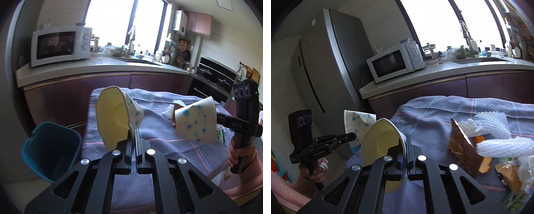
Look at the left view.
Q: Compute the depth of the blue bin at pixel [50, 148] in camera coordinates. Use cm.
A: 29.1 centimetres.
Q: Could you estimate how far the spot at [169, 150] is from the camera? Use cm.
A: 22.9 centimetres.
Q: Who is nearer to the camera, the spot at [89, 168] or the spot at [205, 47]?
A: The spot at [89, 168].
Q: Is the spot at [178, 91] or is the spot at [107, 42] the farther one from the camera?
A: The spot at [178, 91].
Q: Depth reading at the spot at [54, 126]? Use cm.
A: 28.6 centimetres.
